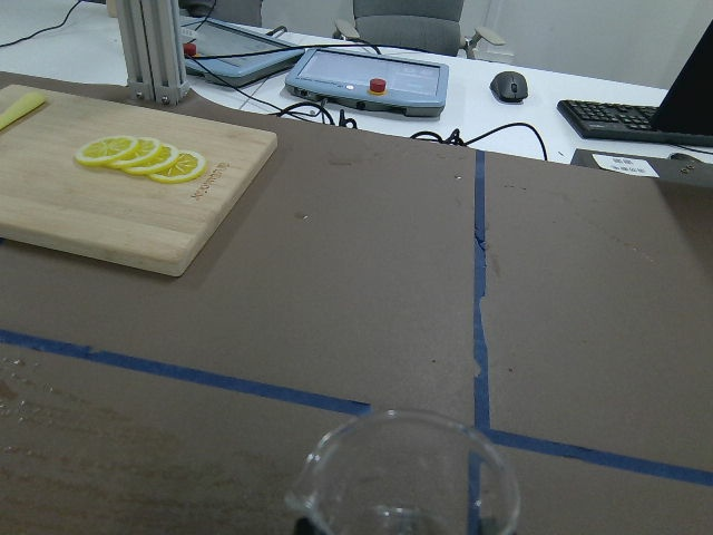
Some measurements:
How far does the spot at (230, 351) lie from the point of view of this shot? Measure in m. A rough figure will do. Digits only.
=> 0.36
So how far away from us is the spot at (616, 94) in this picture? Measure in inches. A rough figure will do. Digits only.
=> 44
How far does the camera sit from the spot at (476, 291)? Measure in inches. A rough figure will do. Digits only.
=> 17
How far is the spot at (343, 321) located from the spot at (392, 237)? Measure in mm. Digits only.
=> 118
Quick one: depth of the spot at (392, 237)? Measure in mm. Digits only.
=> 476
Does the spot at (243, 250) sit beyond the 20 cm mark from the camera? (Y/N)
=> Y
